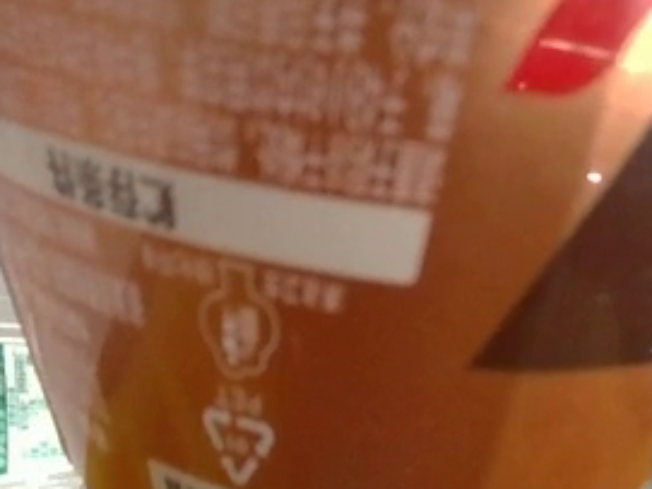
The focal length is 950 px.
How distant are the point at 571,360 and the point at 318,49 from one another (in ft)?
0.075

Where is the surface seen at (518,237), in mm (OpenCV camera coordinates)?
(10, 0, 49)

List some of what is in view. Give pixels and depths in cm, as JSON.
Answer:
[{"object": "brown-labelled bottle", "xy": [352, 87], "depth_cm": 4.6}]

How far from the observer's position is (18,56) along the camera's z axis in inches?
2.11

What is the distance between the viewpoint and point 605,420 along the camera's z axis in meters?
0.057

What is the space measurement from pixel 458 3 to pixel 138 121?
18 mm

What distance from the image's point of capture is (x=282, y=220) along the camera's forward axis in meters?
0.050

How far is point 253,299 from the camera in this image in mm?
53

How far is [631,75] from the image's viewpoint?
4.6 centimetres

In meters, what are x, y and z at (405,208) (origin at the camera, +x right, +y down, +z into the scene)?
(0.004, -0.002, 0.049)

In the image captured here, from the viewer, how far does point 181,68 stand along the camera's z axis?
0.048 meters

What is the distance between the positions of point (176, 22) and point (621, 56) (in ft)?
0.073

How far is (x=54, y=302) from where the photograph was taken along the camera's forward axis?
62 mm

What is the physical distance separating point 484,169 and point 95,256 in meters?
0.024

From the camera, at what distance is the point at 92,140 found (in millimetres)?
53
